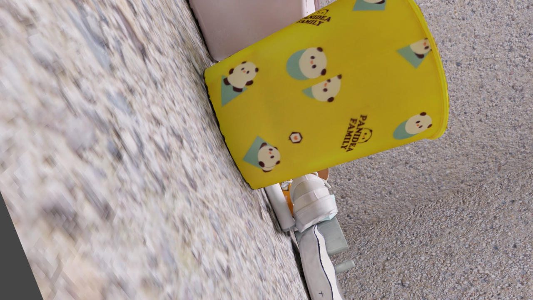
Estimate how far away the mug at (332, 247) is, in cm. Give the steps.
Edge pixels: (318, 223), (338, 273)
Physical size: about 12.5 cm
Apparent size = sqrt((338 - 318)^2 + (273 - 223)^2) = 54 px
Focal length: about 380 px
Distance from the camera = focal length * physical size / apparent size = 380 * 12.5 / 54 = 88.0 cm
